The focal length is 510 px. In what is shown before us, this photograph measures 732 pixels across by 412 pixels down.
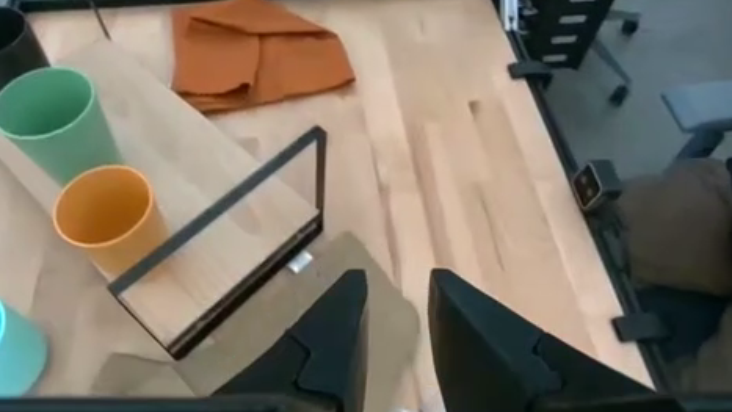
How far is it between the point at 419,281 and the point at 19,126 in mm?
420

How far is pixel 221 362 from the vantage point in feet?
1.564

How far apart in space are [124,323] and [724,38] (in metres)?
2.627

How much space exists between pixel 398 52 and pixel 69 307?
1.817ft

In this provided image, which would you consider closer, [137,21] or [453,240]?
[453,240]

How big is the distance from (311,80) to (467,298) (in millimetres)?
667

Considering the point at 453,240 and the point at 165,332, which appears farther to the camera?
the point at 453,240

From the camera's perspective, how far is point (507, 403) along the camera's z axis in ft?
0.215

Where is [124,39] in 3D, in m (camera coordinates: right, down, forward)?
(-0.357, -0.246, 0.736)

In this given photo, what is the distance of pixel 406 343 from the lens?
0.515 metres

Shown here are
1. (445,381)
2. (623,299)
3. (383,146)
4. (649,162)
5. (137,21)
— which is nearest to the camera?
(445,381)

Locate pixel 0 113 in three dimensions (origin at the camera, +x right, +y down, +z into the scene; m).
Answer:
(-0.321, -0.081, 0.433)

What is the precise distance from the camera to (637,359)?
51.8cm

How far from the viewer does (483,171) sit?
25.52 inches

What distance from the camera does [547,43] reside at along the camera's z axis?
94.2 cm

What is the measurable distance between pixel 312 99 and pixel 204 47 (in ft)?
0.589

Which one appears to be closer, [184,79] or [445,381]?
[445,381]

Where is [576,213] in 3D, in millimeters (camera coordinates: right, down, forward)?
(253, 9, 617)

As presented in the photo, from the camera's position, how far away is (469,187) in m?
0.634

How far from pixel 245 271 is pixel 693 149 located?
888mm

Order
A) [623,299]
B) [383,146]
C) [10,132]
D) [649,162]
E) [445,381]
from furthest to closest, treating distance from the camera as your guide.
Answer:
[649,162] → [383,146] → [623,299] → [10,132] → [445,381]

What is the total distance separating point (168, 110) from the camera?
24.05 inches

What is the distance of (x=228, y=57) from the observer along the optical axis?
71.9cm
